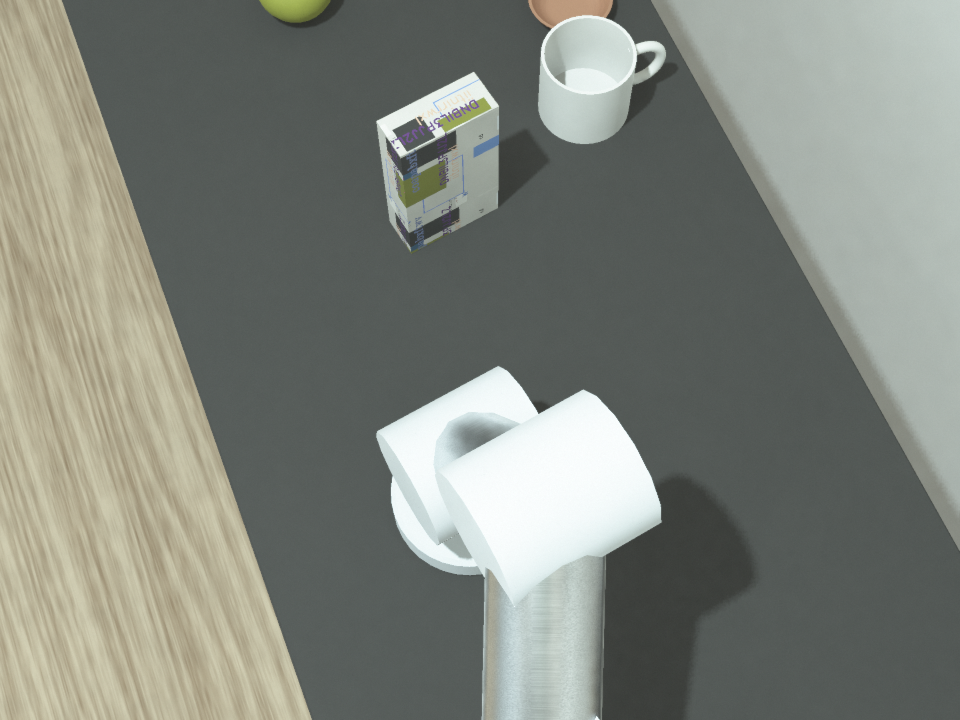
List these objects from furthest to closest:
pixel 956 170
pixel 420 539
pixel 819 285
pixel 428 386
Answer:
pixel 819 285 > pixel 956 170 > pixel 428 386 > pixel 420 539

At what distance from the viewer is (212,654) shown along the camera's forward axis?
1.981m

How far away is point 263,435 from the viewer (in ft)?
4.022

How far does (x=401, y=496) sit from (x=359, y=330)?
0.180 m

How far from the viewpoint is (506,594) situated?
86.9 cm

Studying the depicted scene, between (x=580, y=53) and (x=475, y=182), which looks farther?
(x=580, y=53)

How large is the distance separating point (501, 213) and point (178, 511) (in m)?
0.960

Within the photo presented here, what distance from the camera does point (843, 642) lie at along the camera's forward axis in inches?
45.22

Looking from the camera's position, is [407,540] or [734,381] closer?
[407,540]

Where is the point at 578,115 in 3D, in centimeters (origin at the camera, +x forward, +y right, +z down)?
(130.2, 9.3, -23.0)

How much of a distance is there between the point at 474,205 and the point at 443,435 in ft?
1.048

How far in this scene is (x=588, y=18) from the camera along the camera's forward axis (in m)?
1.305

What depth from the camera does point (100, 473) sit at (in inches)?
82.40

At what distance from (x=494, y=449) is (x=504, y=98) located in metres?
0.587

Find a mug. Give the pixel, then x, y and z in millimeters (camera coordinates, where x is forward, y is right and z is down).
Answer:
(590, 68), at (1376, 110, -290)

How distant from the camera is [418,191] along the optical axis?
1.207 m

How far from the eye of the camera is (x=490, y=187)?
1274mm

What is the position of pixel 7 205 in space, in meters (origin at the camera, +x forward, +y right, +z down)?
(2.282, -0.779, -0.255)
